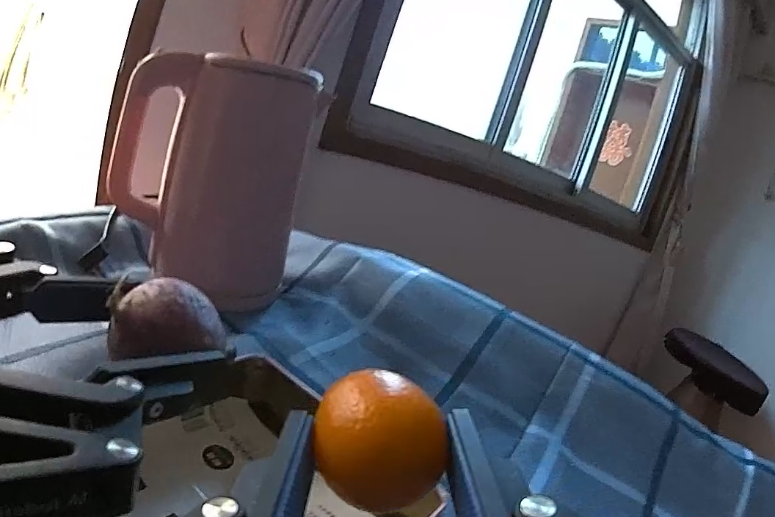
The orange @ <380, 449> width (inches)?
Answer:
Approximately 1.3 inches
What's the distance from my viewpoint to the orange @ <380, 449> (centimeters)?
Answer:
Approximately 10.1 centimeters
